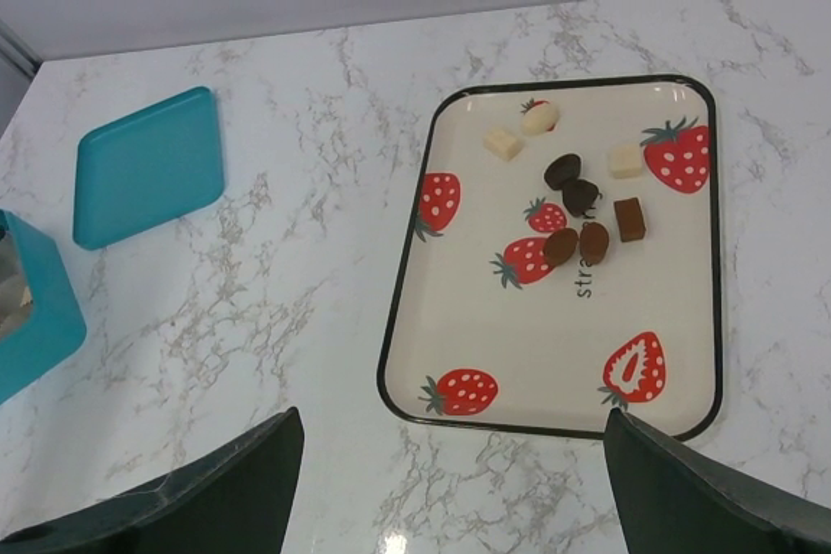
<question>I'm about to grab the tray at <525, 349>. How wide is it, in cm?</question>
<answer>Just about 26.7cm.</answer>
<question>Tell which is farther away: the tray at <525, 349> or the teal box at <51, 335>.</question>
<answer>the teal box</answer>
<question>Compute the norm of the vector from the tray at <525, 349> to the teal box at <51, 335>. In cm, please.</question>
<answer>Best guess: 46.4cm.</answer>
